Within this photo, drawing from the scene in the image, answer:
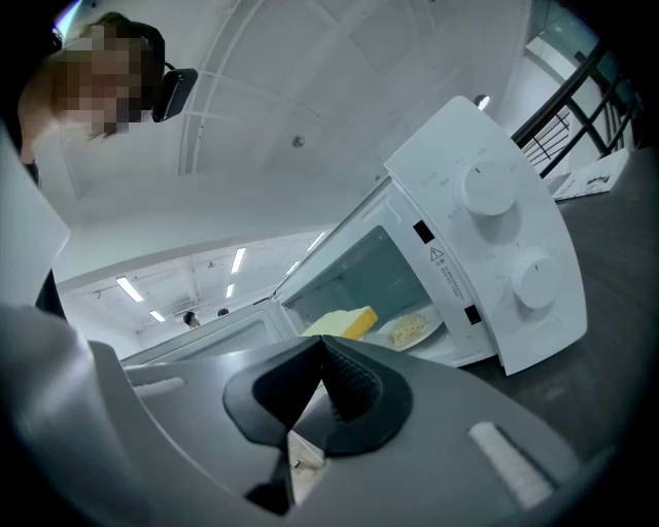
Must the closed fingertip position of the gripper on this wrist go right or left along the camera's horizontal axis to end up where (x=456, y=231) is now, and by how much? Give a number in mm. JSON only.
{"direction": "right", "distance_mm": 110}

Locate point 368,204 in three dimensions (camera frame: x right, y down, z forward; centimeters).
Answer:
(5.0, -6.6, 17.2)

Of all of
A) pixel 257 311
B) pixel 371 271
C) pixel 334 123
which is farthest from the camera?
pixel 334 123

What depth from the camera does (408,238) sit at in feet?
0.505

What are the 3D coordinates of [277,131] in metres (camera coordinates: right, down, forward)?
(-0.787, -2.140, 2.074)

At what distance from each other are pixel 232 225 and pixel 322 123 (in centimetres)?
236.9

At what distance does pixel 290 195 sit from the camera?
276.7 centimetres

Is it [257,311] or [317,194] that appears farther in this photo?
[317,194]

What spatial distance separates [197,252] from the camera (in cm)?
159.4

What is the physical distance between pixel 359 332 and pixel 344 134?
3.619 m

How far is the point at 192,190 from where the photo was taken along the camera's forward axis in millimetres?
1647

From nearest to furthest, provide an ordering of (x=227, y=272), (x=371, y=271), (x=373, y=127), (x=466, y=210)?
1. (x=466, y=210)
2. (x=371, y=271)
3. (x=373, y=127)
4. (x=227, y=272)

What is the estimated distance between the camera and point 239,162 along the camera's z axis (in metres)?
2.194

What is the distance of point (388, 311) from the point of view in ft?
1.415

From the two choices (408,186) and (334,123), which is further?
(334,123)

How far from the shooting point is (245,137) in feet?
6.226

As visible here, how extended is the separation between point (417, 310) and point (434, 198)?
22.7 cm

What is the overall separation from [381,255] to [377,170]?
14.918 ft

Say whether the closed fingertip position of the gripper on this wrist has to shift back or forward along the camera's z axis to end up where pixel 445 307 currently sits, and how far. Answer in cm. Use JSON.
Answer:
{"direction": "forward", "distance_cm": 3.4}

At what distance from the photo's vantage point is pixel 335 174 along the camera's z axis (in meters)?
3.508

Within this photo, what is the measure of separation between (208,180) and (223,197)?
0.406 meters

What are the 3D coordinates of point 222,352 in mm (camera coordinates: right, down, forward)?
(-197, 177, 242)

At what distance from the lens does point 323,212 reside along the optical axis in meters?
3.188

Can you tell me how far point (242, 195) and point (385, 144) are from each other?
353.1 centimetres

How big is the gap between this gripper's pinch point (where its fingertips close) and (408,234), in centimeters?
13.3

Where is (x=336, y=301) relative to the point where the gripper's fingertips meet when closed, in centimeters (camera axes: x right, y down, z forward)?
(4.1, 7.4, 37.1)
